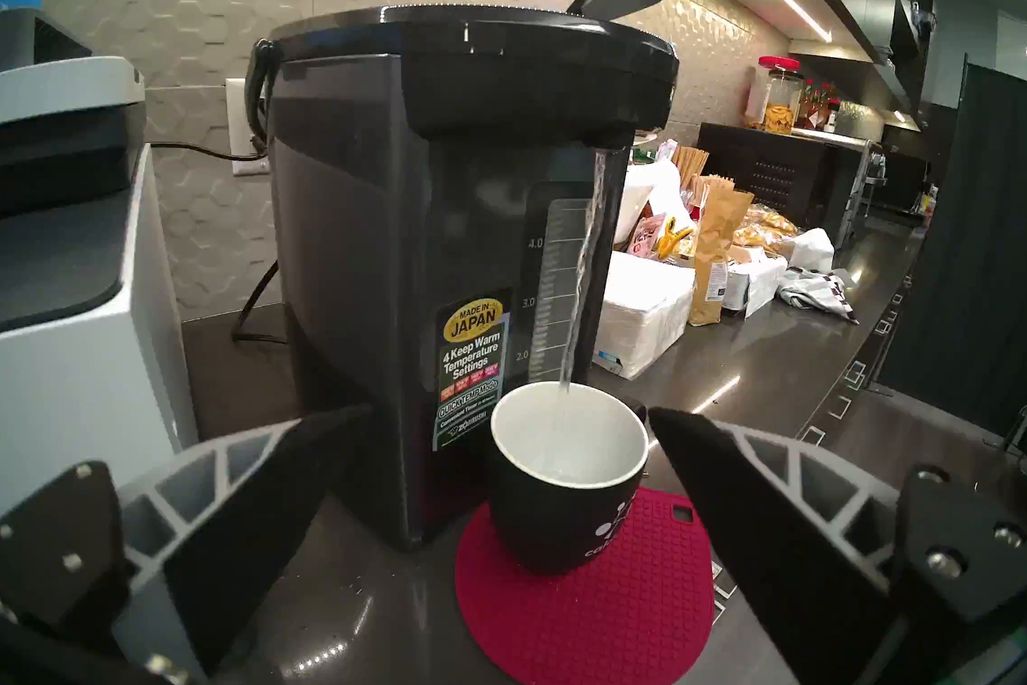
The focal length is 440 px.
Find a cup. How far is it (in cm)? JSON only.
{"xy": [560, 504], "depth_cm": 22.7}
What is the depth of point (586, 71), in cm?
19.8
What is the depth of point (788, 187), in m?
1.036
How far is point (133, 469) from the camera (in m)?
0.142
